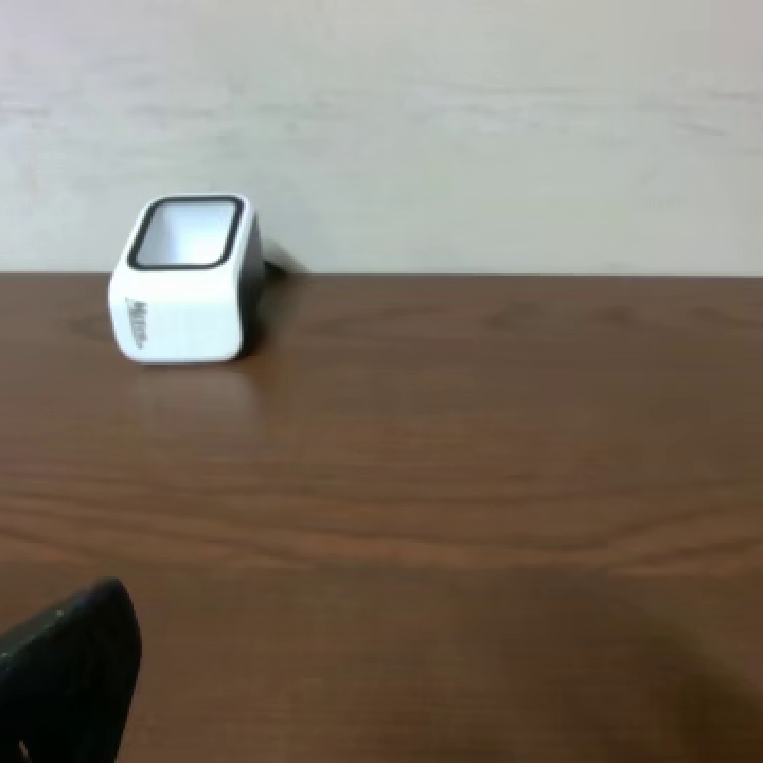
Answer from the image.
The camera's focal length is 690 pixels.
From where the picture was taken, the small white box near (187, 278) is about 46 cm away.
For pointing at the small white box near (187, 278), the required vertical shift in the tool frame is down.
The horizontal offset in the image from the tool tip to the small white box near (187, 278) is 19 cm to the left.
